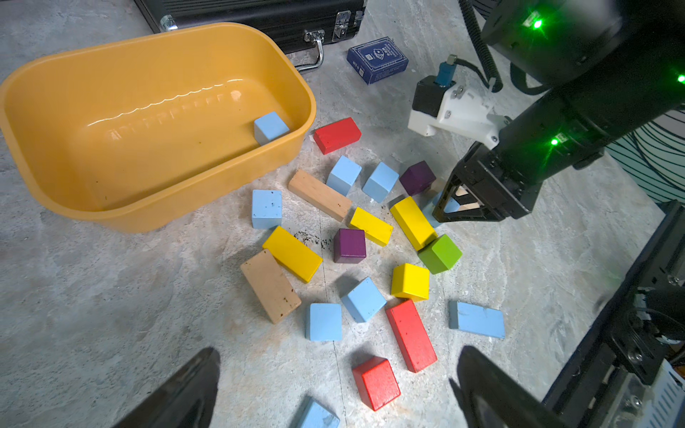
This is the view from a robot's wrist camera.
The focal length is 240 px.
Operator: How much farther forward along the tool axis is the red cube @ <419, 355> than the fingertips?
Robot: 9.5 cm.
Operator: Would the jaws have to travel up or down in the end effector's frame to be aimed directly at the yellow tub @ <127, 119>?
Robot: Up.
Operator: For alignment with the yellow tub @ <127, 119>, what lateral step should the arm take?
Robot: 23.6 cm to the left.
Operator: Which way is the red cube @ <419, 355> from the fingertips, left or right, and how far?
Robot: 8.2 cm to the right.
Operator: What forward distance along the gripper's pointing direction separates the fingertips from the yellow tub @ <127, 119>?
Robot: 22.4 cm.
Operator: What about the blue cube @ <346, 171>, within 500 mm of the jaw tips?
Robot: Yes.
